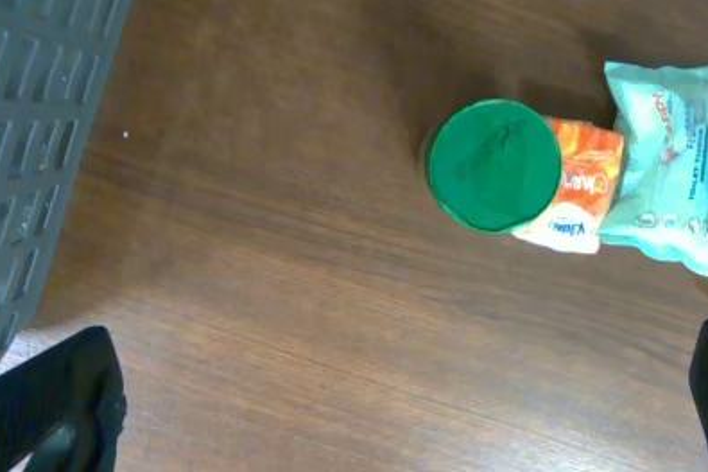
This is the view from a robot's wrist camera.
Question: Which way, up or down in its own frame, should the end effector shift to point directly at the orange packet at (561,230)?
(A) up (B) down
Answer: (B)

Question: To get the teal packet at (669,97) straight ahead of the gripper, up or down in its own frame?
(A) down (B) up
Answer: (A)

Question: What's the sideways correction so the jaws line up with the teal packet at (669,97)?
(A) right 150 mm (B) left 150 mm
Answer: (A)

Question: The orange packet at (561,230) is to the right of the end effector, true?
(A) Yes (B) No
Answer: (A)

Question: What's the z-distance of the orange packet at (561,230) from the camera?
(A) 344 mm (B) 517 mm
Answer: (A)

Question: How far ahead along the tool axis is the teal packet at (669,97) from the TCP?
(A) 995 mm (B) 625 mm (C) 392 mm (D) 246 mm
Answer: (D)

